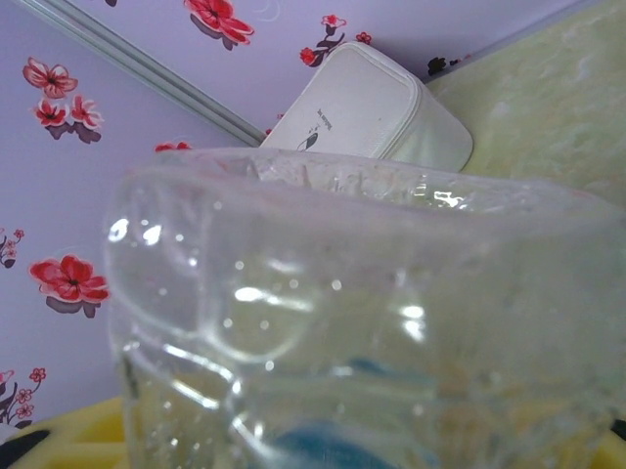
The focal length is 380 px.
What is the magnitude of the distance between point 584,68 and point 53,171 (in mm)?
693

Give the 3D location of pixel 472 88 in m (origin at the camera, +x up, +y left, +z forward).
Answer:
(0.159, -0.170, 0.408)

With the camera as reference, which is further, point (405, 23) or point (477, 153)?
point (405, 23)

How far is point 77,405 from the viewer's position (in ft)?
1.91

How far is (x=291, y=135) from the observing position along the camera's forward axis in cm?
49.0

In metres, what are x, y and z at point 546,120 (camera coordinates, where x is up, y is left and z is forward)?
(0.098, -0.196, 0.321)

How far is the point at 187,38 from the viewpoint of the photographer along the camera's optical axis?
0.59 meters

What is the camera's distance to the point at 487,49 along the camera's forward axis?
1.419 feet

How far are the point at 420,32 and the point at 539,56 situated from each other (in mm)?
151

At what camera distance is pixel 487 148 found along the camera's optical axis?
35.8 cm

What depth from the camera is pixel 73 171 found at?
60.6 centimetres

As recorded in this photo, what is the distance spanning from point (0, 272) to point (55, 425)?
0.63 metres

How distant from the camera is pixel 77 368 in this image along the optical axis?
58.7 cm

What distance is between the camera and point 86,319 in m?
0.60

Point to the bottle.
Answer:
(342, 323)

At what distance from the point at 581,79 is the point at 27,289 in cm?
72.5

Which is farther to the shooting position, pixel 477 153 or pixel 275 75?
pixel 275 75

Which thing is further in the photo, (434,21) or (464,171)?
(434,21)
